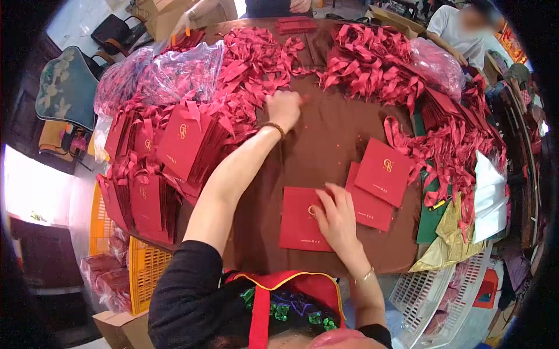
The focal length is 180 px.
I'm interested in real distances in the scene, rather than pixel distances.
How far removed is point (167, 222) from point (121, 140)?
289 mm

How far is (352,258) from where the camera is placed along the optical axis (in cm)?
28.7

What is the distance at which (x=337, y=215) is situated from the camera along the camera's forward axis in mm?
303

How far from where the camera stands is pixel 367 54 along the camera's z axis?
34.3cm

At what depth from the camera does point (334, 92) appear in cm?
46.0

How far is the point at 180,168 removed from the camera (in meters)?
0.34

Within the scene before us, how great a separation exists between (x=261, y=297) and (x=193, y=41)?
930 millimetres

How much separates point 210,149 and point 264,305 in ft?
1.00

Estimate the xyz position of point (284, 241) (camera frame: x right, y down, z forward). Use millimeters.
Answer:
(10, 144, 384)

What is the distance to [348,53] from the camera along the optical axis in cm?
37.4

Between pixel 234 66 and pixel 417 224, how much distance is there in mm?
682

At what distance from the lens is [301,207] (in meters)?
0.39

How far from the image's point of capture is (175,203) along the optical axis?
40.4 centimetres

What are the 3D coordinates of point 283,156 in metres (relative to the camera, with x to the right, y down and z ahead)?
(0.008, -0.049, 0.430)

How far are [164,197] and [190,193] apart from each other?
0.270ft

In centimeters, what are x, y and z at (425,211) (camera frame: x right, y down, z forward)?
(40.1, 9.4, 36.6)

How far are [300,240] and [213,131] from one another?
29.7 cm

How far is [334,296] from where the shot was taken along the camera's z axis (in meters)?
0.28
